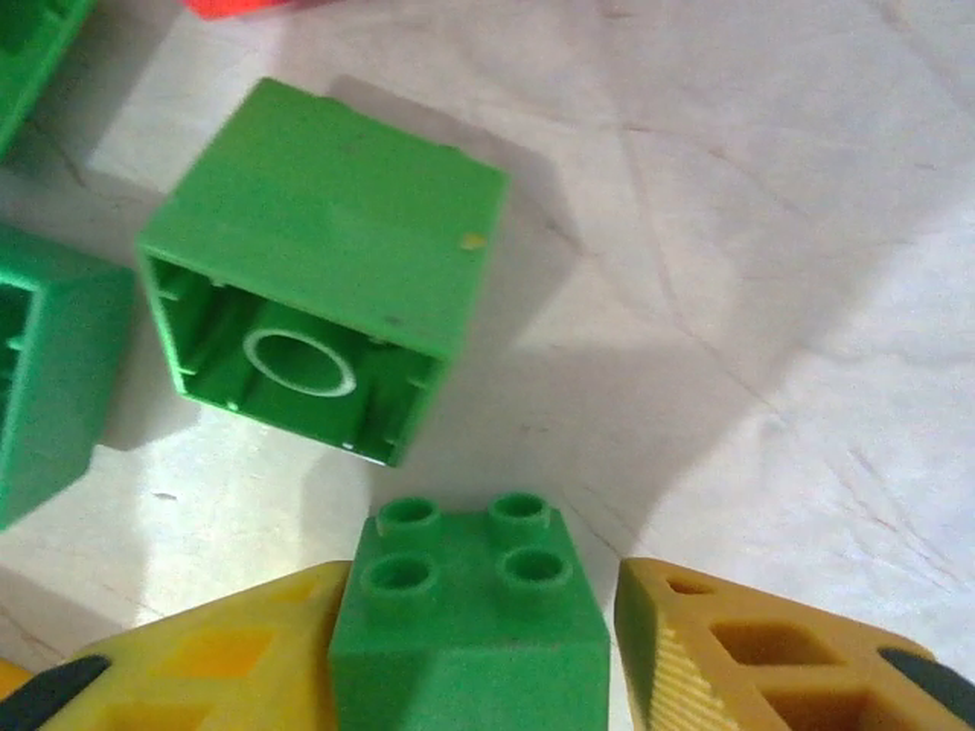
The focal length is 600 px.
To look directly at the green brick at (66, 300), should a person sharing the camera's viewpoint turn left or right?
a: right b: left
b
In standard pixel coordinates, does the green lego at (468, 616) have a larger x-coordinate than the green brick at (66, 300)?
a: no b: yes
b
